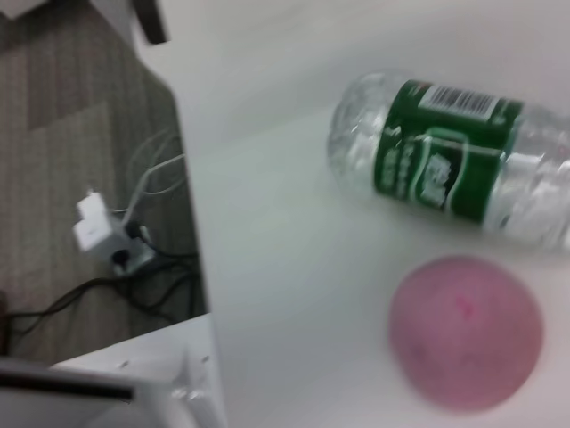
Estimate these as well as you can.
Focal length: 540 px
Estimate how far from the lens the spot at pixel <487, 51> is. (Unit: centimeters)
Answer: Around 31.3 cm
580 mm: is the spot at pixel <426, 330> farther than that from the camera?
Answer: No
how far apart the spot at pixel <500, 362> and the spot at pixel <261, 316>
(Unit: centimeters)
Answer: Around 12.3 cm
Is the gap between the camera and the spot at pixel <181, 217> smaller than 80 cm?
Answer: No
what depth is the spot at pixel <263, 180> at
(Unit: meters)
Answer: Around 0.328 m
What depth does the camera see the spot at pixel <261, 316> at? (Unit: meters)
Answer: Around 0.298 m
